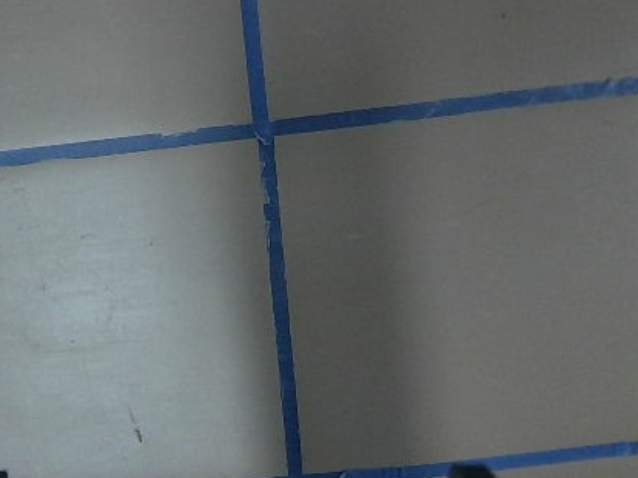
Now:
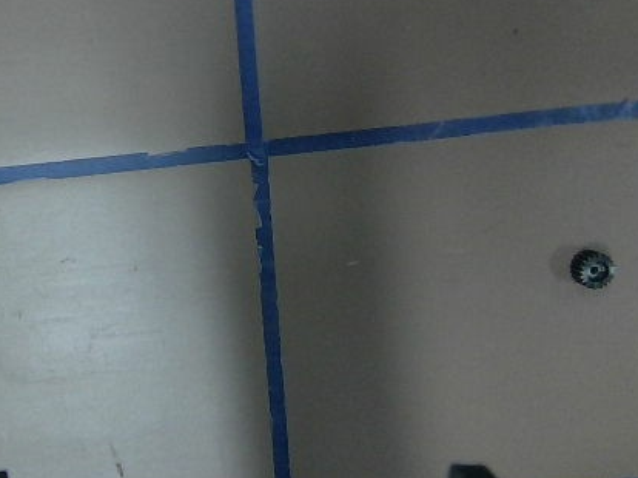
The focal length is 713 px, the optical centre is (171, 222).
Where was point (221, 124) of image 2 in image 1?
[229, 105]
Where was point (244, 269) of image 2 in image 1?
[253, 242]
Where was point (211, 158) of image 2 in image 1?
[221, 137]
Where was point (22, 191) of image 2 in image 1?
[45, 171]
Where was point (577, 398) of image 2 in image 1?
[571, 363]
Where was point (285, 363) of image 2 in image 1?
[293, 331]
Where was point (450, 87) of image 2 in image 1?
[445, 68]
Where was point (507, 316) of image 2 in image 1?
[503, 285]
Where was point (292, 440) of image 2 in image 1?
[300, 405]
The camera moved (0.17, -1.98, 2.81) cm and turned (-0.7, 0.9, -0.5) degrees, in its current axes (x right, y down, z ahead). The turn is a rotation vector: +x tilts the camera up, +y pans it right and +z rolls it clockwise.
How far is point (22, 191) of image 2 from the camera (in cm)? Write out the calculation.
Same point in image 1: (45, 171)
Lens distortion: small
Corrected for the turn = (45, 171) rotated by (0.7, -0.9, 0.5) degrees = (34, 161)
Shift in y = 161 − 191 = -30 px
Pixels from centre = 161 − 222 = -61 px
Depth = (focal length × move down − pixels from centre × move ahead) ÷ shift = (713 × (-1.98) − (-61) × 2.81) ÷ (-30) = (-1411.74 − (-171.41)) ÷ (-30) = -1240.33 ÷ (-30) = 41.3 cm
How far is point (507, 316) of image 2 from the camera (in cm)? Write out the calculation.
Same point in image 1: (503, 285)
Lens distortion: small
Corrected for the turn = (503, 285) rotated by (0.7, -0.9, 0.5) degrees = (489, 279)
Shift in y = 279 − 316 = -37 px
Pixels from centre = 279 − 222 = 57 px
Depth = (focal length × move down − pixels from centre × move ahead) ÷ shift = (713 × (-1.98) − 57 × 2.81) ÷ (-37) = (-1411.74 − 160.17) ÷ (-37) = -1571.91 ÷ (-37) = 42.5 cm
